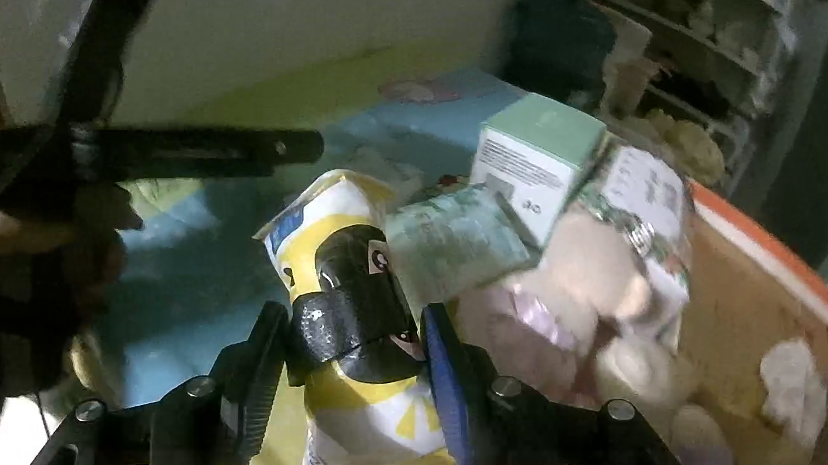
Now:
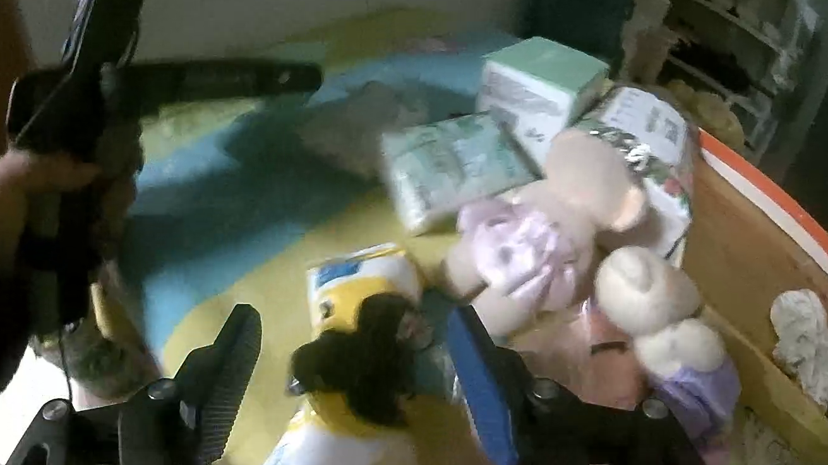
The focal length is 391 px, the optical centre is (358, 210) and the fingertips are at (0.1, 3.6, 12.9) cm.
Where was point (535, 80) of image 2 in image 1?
[535, 150]
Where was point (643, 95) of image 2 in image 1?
[639, 156]
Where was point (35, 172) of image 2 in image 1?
[4, 234]
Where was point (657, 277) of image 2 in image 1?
[656, 368]
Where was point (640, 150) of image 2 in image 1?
[643, 231]
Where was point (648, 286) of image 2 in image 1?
[647, 378]
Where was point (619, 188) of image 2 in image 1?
[623, 276]
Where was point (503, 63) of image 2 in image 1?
[501, 131]
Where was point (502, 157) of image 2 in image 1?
[500, 235]
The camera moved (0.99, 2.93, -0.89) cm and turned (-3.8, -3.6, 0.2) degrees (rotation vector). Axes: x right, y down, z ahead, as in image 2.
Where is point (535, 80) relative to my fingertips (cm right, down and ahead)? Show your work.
In image 1: (535, 150)
Lens distortion: too large to triangulate
Depth ≈ 20.4 cm
Right of the camera ≈ 10.5 cm
Down from the camera ≈ -7.7 cm
Offset = (right, down, depth) - fingertips = (10.5, -7.7, 20.4) - (0.1, 3.6, 12.9) = (10.4, -11.3, 7.5) cm
Between the fingers? no
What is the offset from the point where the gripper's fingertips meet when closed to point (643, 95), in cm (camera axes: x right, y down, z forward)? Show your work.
In image 1: (639, 156)
Lens distortion: too large to triangulate
Depth ≈ 21.4 cm
Right of the camera ≈ 20.3 cm
Down from the camera ≈ -8.2 cm
Offset = (right, down, depth) - fingertips = (20.3, -8.2, 21.4) - (0.1, 3.6, 12.9) = (20.2, -11.8, 8.5) cm
Between the fingers? no
